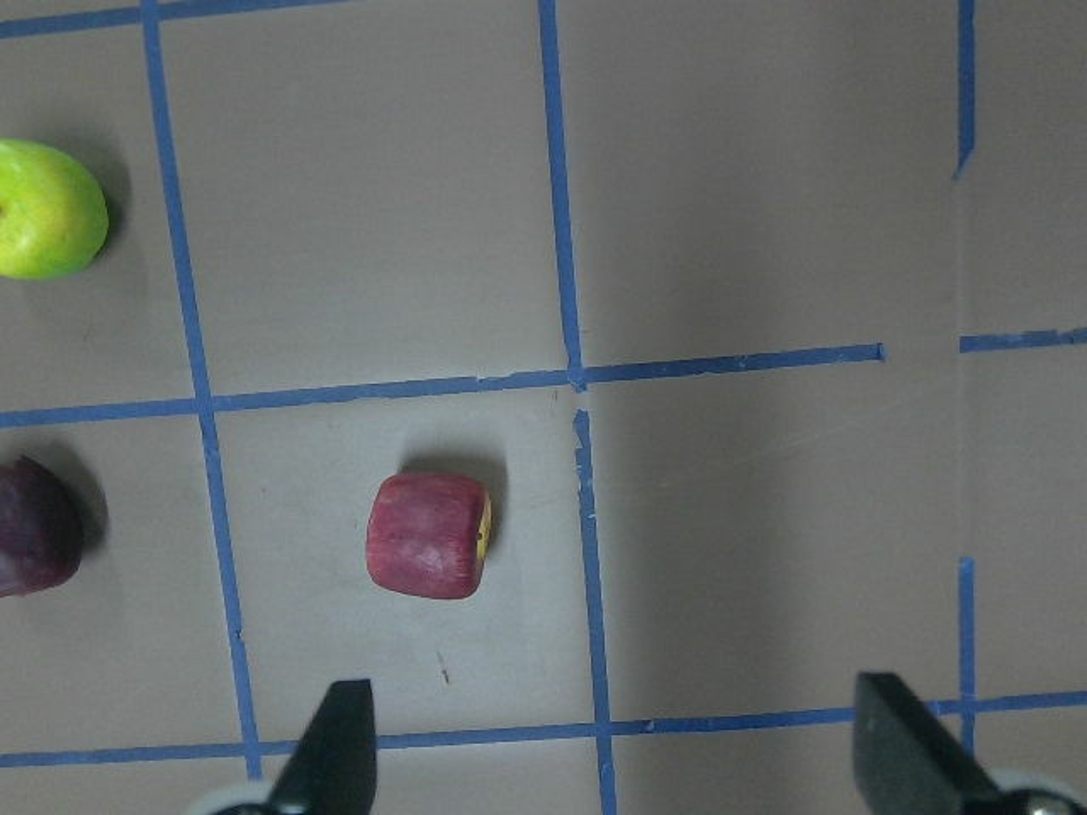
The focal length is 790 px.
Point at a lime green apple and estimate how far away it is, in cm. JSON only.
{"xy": [48, 209], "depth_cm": 43.5}
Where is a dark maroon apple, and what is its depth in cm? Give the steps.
Position in the image: (34, 527)
Edges: (43, 466), (43, 590)
Size in pixels = 590 - 466 = 124 px
True size ~ 7.7 cm
Distance = focal length * true size / size in pixels = 790 * 7.7 / 124 = 49.1 cm
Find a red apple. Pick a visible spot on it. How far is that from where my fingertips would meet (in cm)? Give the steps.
Where the fingertips would meet: at (609, 693), depth ~ 16.0 cm
Red apple: at (427, 533), depth ~ 44.4 cm
Forward = object depth - fingertip depth = 44.4 - 16.0 = 28.4 cm
Right of the fingertips ~ -8.1 cm
Down from the fingertips ~ 1.2 cm
Distance = sqrt(forward**2 + right**2 + down**2) = sqrt(28.4**2 + (-8.1)**2 + 1.2**2) = 29.6 cm
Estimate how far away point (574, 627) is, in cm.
51.9
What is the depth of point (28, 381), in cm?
50.9
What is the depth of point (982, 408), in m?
0.489
